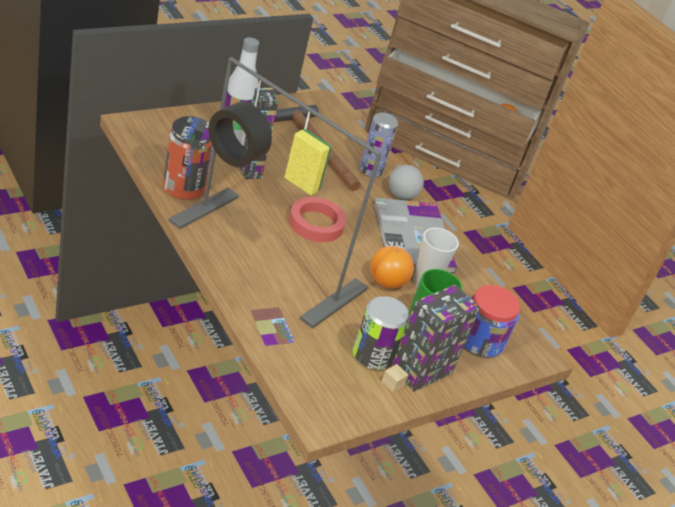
The distance between the lens and the cube at column 394, row 378 is 1.70 m.
When the sponge at column 307, row 161 and the surface at column 386, row 226 are compared by camera distance, the farther is the surface at column 386, row 226.
Of the surface at column 458, row 134 and the can at column 380, row 333, the camera is closer to the can at column 380, row 333.
The distance of the sponge at column 307, row 161 from the surface at column 278, row 340 is about 0.31 m.
The vector from the can at column 380, row 333 to the cube at column 394, row 378 has a length of 0.08 m.
The distance between the lens and the jar at column 493, row 320 is 1.77 m.
From the jar at column 493, row 320 to the surface at column 77, row 241 it is 1.19 m.
From the viewpoint of this photo, the surface at column 238, row 158 is 1.78 m away.
